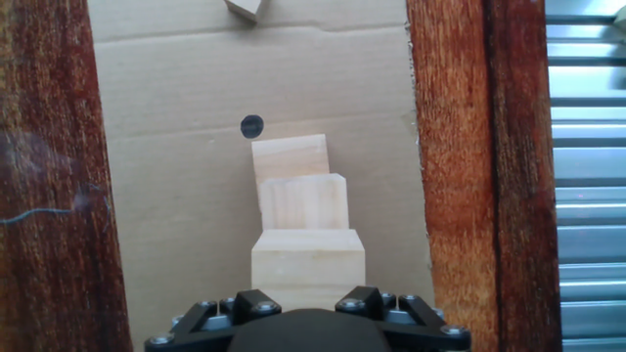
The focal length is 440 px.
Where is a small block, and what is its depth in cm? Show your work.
Pixel: (303, 201)
Edges: (259, 202), (347, 201)
Size in the image = sqrt((347 - 259)^2 + (202 - 201)^2) = 88 px
Actual size: about 6.0 cm
Distance = focal length * actual size / size in the image = 440 * 6.0 / 88 = 30.0 cm
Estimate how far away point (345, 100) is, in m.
0.415
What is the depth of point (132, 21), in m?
0.401
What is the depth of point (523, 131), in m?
0.434
